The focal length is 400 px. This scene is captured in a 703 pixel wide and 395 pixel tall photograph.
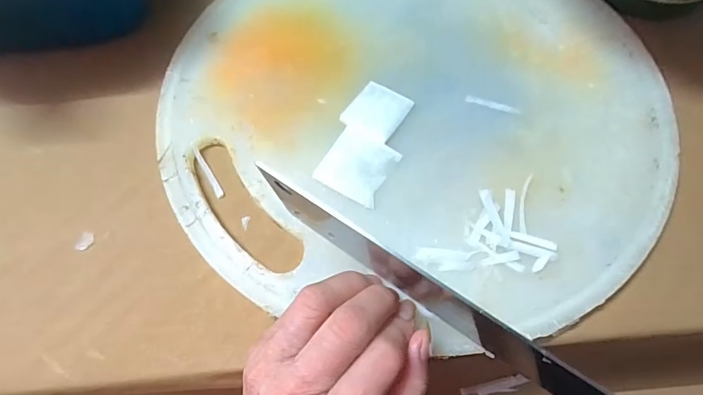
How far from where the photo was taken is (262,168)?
0.257 meters

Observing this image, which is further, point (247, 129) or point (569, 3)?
point (569, 3)

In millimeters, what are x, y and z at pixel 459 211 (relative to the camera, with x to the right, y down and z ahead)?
(66, 9, 242)

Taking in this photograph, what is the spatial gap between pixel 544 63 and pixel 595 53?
41 millimetres

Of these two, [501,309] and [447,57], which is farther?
[447,57]

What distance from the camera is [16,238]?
0.249 meters

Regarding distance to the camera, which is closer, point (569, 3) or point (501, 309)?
point (501, 309)

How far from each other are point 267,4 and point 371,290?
25.0 cm

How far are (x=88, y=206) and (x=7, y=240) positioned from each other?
0.050m

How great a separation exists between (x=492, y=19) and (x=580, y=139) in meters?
0.118

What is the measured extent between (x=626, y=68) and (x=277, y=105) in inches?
9.96

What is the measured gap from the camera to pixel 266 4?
31.9cm

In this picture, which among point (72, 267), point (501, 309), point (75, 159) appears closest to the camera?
point (501, 309)

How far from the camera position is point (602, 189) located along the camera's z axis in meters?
0.247

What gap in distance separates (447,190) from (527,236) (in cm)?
5.4

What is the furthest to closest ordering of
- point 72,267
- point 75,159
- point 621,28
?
1. point 621,28
2. point 75,159
3. point 72,267

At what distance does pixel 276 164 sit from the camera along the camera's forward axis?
0.259 metres

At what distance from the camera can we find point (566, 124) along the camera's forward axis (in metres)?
0.267

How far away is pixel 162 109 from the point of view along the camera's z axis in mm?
277

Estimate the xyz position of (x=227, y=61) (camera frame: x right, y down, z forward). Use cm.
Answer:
(-9.2, -10.2, 29.6)

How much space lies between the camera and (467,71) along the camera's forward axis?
28.7 centimetres

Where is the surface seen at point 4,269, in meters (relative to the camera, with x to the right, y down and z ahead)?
(-0.209, 0.043, 0.239)

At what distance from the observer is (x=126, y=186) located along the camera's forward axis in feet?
0.877
